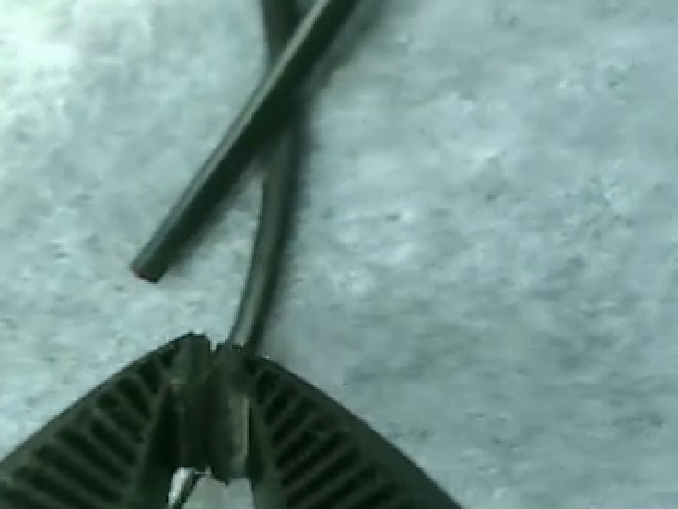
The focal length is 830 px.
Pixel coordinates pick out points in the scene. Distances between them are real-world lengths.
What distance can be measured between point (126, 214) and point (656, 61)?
8.4 centimetres

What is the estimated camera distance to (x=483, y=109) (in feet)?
0.415

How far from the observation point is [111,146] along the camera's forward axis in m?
0.128

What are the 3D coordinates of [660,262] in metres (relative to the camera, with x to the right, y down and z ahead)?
(0.052, 0.001, 0.140)

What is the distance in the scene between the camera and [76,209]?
0.132 meters

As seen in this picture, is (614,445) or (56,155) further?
(614,445)

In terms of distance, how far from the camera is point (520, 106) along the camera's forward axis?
0.126m

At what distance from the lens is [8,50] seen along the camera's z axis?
120mm

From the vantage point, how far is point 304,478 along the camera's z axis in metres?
0.099

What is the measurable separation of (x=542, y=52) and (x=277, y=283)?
2.16 inches

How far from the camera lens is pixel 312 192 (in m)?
0.131

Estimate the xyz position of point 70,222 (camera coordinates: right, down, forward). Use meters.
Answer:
(-0.044, -0.005, 0.133)

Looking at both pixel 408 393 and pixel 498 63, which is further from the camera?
pixel 408 393

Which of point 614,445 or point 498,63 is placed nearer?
point 498,63

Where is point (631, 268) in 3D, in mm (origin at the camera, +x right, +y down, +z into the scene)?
(47, 2, 140)

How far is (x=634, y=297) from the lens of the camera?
0.142 metres

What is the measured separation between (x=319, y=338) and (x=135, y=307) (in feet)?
0.105

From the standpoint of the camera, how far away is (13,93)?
123mm

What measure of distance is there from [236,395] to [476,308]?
0.048 meters

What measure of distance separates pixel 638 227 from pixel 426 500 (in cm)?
6.4

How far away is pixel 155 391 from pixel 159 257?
0.029 metres
